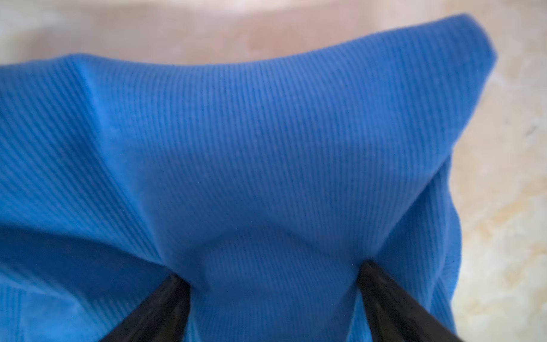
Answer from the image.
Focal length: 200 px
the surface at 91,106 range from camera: 2.7 inches
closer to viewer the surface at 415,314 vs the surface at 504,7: the surface at 415,314
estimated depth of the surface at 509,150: 4.2 inches
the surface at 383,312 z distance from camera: 3.0 inches
